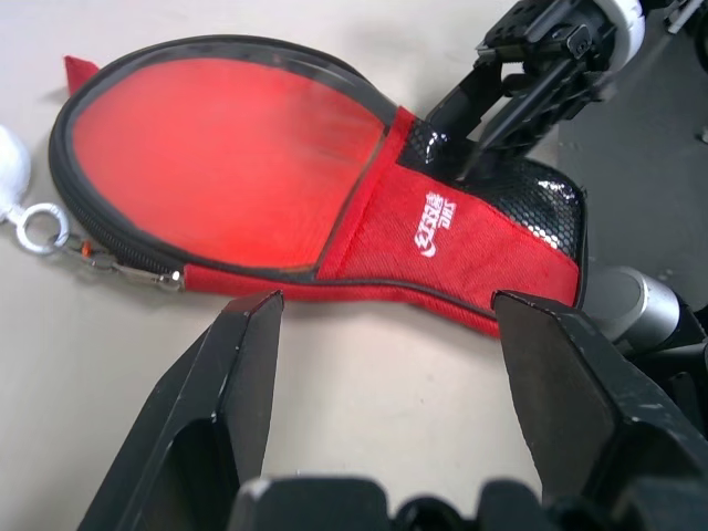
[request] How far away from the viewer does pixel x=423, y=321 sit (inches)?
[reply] 8.6 in
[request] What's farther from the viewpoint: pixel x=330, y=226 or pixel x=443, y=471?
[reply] Pixel x=330, y=226
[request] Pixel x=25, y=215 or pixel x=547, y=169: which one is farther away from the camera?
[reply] Pixel x=547, y=169
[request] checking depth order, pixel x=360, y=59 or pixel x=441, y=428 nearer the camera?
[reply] Pixel x=441, y=428
